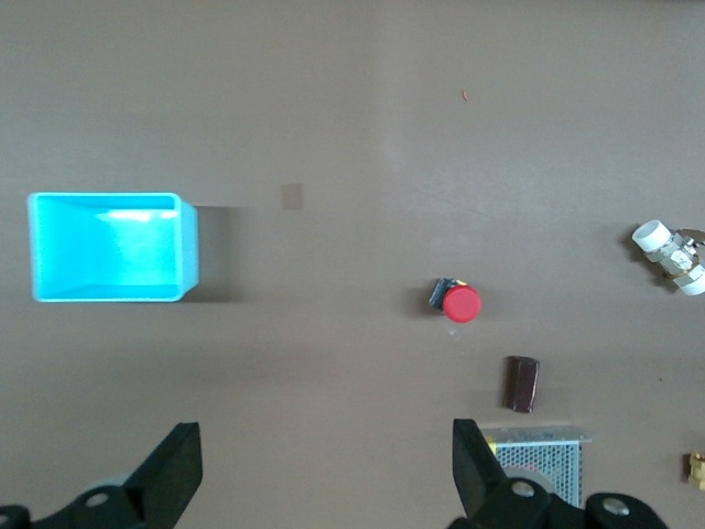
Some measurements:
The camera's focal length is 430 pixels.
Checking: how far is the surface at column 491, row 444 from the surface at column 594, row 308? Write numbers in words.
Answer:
Twenty centimetres.
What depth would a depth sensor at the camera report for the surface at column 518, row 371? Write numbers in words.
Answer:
Fifty centimetres.
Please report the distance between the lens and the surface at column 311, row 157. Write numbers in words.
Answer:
Forty-nine centimetres.
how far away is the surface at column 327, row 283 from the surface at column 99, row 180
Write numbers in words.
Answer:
Twenty-nine centimetres.
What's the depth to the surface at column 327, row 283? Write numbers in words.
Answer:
Fifty centimetres.
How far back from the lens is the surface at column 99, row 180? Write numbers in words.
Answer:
Forty-eight centimetres.
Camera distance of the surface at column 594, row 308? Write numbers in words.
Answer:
Fifty-one centimetres.
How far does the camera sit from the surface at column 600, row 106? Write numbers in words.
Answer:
Forty-nine centimetres.
